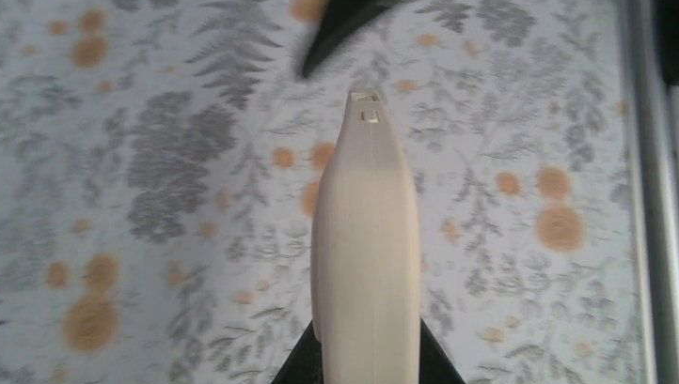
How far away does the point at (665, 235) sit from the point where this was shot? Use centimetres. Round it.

32 cm

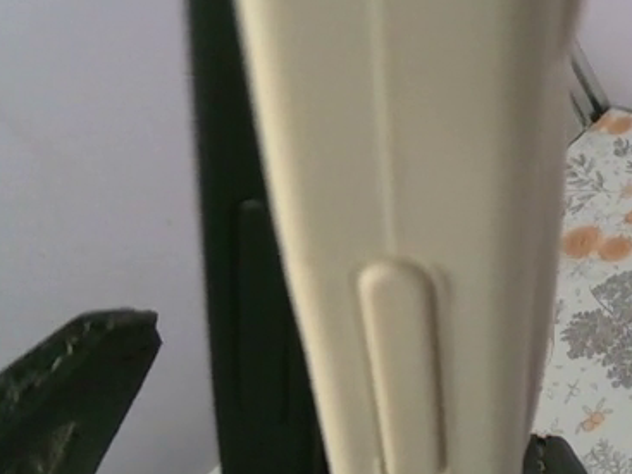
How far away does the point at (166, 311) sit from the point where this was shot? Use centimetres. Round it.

74 cm

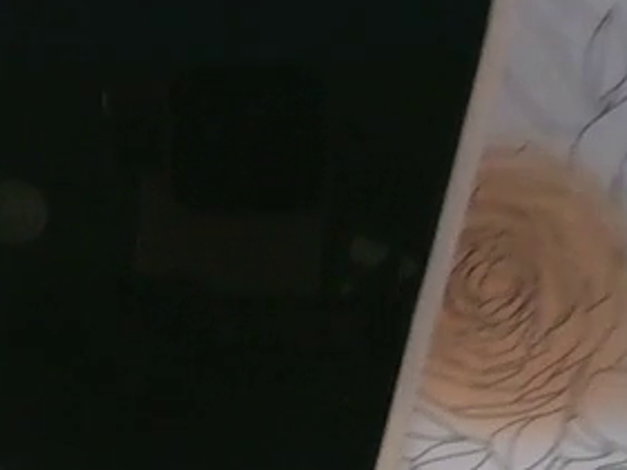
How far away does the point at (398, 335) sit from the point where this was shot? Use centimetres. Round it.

14 cm

